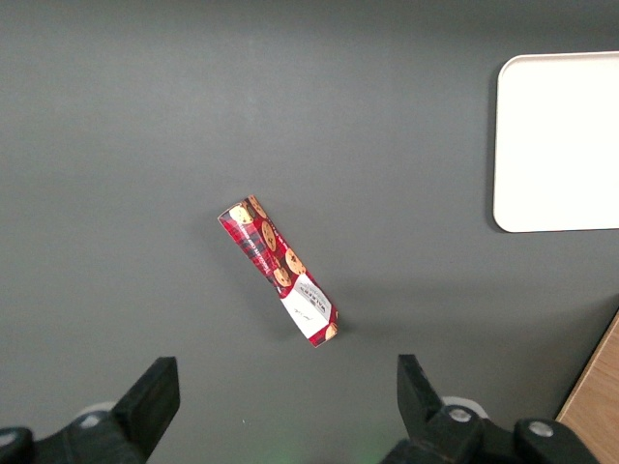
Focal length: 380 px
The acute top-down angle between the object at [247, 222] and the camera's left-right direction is 55°.
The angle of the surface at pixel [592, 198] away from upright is 90°.
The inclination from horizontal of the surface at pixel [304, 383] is 0°.
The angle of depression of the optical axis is 81°.
